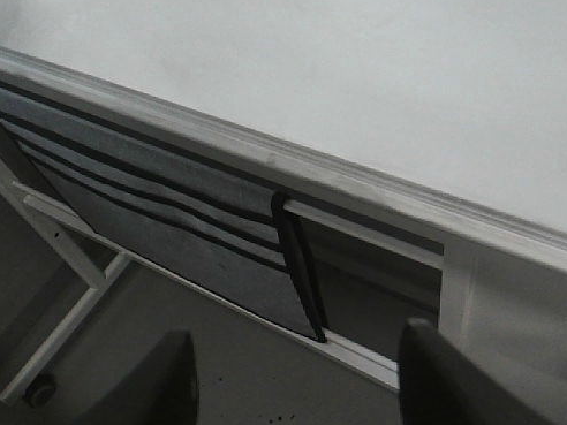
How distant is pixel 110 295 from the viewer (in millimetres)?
1248

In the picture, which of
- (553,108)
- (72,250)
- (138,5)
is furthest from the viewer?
(72,250)

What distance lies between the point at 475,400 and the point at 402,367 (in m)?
0.029

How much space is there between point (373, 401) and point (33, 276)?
69.8cm

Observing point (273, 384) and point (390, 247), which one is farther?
point (273, 384)

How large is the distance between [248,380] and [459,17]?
3.164 feet

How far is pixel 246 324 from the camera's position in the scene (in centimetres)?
118.1

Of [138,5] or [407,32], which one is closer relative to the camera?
[407,32]

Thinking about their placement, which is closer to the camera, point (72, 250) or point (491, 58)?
point (491, 58)

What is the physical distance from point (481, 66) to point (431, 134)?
0.040m

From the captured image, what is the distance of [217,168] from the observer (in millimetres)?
479

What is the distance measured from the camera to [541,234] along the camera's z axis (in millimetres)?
268

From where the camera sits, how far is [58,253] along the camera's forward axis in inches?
44.90

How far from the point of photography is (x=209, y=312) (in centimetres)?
121.1

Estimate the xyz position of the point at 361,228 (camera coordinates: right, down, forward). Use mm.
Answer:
(59, 12, 423)

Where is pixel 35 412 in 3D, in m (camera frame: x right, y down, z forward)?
(-0.494, 0.399, 1.149)

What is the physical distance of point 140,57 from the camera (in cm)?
37.0

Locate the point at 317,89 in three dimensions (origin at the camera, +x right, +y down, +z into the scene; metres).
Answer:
(0.019, -0.067, 0.307)

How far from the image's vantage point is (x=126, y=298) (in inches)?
49.81

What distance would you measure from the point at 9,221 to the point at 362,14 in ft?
2.986

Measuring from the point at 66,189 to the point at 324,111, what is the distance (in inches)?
19.72

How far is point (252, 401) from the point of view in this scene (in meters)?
1.085

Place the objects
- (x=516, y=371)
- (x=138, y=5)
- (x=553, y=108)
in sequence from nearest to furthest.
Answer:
(x=553, y=108), (x=138, y=5), (x=516, y=371)
